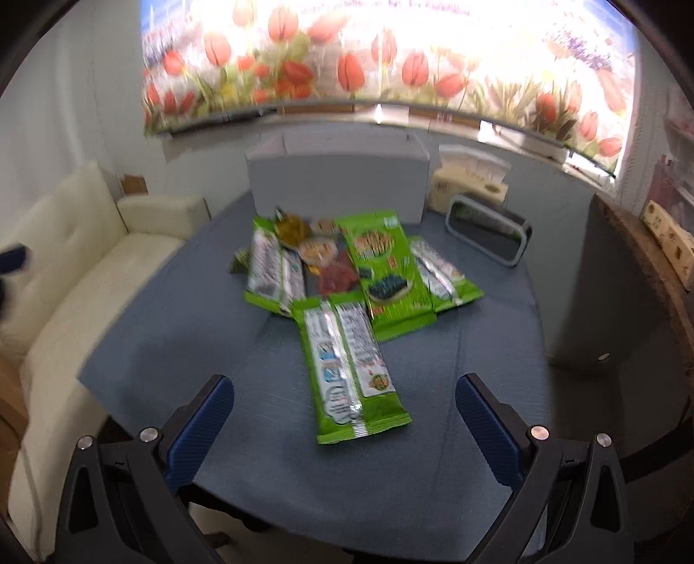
(1) does the small grey-framed basket at (488, 234) sit closer to the lens than the large green packet at (382, 265) does
Solution: No.
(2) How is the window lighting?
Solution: Very bright, partly washed out
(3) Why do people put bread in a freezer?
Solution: Freezing bread keeps it from going stale or mouldy for longer.
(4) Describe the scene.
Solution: A robot gripper reaches over a table with a grey-blue cover, where green snack packets and some smaller items are piled. A white box sits at the back of the table, below a bright window covering printed with tulips. A cream sofa is on the left.
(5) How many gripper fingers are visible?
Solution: There are two gripper fingers visible.
(6) What's the depth to the tissue box at (471, 182)?
Solution: About 38.7 centimetres.
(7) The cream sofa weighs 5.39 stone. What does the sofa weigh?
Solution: 5.39 stone
(8) what is the distance from camera to pixel (539, 149) minus the distance to the white open box at (338, 178)
Solution: About 8.0 centimetres.
